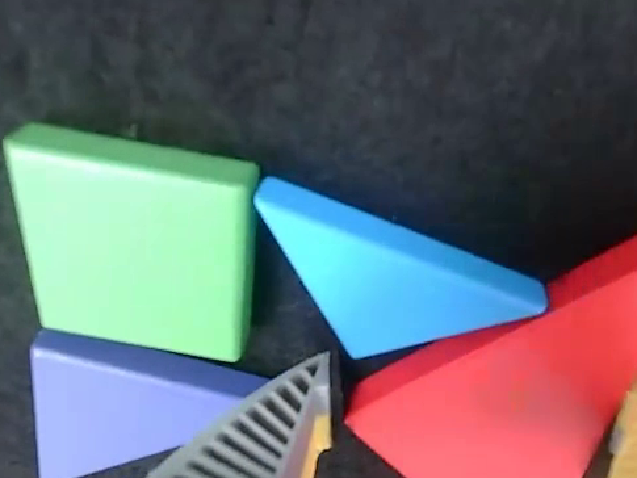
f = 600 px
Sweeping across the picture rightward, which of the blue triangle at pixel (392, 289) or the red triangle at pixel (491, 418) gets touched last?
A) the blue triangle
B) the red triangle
B) the red triangle
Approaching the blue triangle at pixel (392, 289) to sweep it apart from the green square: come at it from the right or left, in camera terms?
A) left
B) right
A) left
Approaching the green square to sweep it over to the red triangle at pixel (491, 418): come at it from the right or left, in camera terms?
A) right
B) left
B) left
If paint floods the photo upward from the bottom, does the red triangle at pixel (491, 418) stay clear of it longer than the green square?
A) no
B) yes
A) no
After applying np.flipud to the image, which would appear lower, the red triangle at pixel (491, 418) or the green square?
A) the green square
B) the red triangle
A) the green square
